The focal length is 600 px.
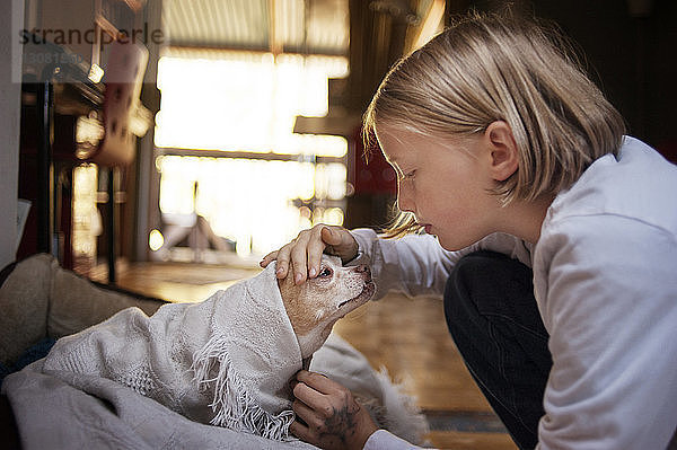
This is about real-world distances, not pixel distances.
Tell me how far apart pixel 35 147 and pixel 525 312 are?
1.03 m

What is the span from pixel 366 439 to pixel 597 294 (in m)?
0.35

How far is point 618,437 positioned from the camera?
0.44 m

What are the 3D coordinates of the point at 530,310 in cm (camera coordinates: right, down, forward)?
(25, 11, 77)

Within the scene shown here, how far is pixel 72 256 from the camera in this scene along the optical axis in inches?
77.8

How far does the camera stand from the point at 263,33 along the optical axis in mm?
2049

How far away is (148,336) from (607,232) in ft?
1.80

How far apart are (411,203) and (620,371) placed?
0.26 meters

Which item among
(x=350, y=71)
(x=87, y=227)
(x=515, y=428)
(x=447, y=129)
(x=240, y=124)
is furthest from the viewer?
(x=350, y=71)

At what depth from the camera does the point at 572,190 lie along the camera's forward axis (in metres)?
0.53

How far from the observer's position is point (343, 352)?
969 mm

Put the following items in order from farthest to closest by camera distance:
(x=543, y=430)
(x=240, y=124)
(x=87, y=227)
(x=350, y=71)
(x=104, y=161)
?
(x=350, y=71) → (x=87, y=227) → (x=104, y=161) → (x=240, y=124) → (x=543, y=430)

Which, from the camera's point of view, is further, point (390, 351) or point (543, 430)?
point (390, 351)

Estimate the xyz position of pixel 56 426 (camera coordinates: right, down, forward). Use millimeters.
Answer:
(-266, 191, 566)

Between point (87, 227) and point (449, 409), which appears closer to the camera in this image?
point (449, 409)

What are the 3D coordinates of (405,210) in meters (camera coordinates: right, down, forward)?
(0.07, -0.02, 0.66)

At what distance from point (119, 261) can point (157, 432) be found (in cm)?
165

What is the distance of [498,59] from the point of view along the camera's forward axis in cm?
57

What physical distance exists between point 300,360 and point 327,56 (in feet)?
9.36

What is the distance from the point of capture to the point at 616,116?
60 cm

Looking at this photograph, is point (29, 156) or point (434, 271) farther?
point (29, 156)

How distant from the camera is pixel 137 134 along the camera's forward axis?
197 centimetres

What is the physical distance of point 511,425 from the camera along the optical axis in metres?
0.82
